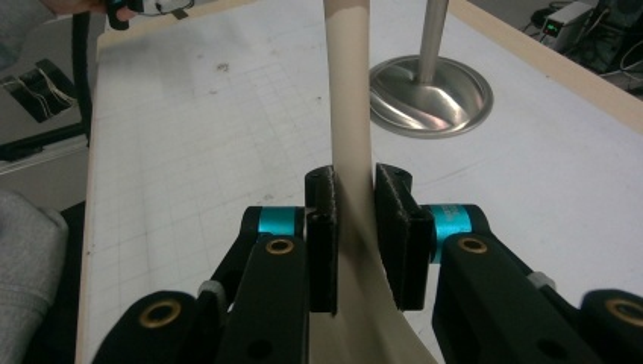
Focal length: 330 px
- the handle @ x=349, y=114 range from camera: 0.092 metres
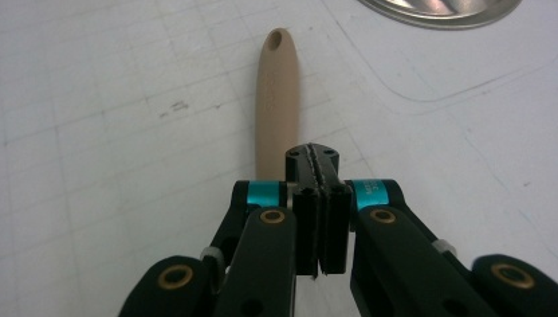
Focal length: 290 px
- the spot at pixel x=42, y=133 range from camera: 0.151 metres
